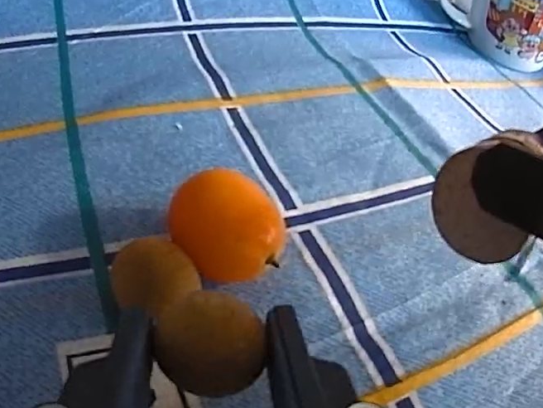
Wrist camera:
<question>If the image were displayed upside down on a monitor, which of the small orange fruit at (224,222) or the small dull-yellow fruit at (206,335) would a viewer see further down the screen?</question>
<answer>The small orange fruit</answer>
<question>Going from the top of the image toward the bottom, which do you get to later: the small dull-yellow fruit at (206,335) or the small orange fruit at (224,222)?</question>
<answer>The small dull-yellow fruit</answer>
